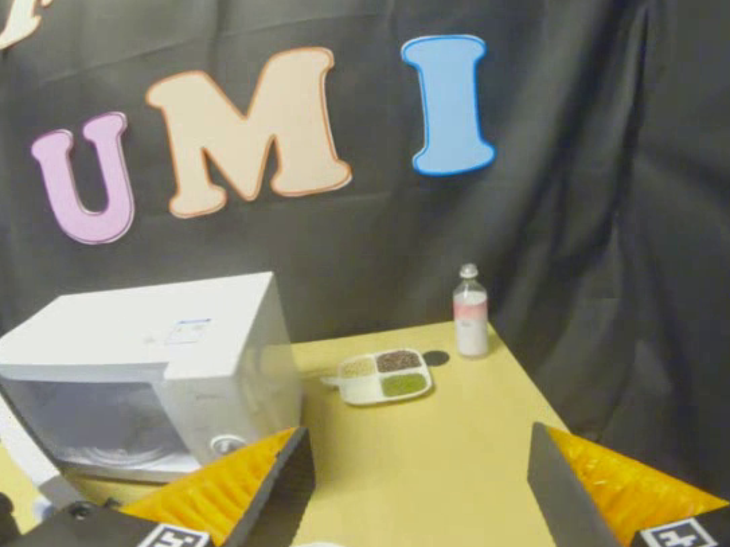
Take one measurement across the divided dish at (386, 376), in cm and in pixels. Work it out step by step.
Physical span ≈ 17.6 cm
Opposite edges: (331, 384), (429, 372)
Span in the image = √((429 - 331)² + (384 - 372)²) = 99 px
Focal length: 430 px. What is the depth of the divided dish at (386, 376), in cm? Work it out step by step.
Distance from the camera = focal length × physical span / span in the image = 430 × 17.6 / 99 = 76.4 cm
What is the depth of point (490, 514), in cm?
41.4
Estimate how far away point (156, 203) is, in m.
0.74
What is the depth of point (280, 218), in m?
0.79
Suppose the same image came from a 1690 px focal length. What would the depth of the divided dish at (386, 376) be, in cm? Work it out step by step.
Distance from the camera = focal length × physical span / span in the image = 1690 × 17.6 / 99 = 300.4 cm
